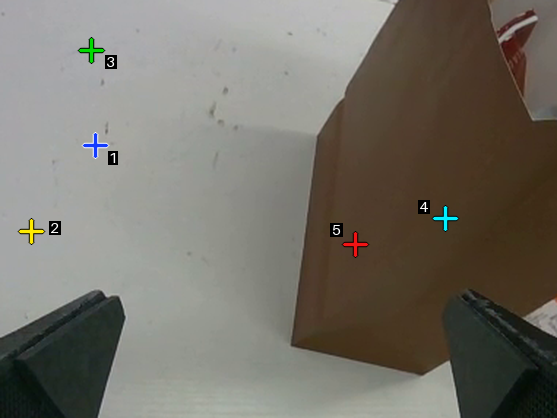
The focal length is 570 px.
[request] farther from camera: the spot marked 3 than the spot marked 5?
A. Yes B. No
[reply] A.
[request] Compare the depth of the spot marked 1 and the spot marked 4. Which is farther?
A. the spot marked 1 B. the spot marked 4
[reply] A.
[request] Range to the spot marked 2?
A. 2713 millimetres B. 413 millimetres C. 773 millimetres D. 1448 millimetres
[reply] B.
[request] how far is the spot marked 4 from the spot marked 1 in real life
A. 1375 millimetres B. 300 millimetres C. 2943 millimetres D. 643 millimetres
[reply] B.
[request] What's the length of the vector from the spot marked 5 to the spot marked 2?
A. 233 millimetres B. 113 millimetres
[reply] A.
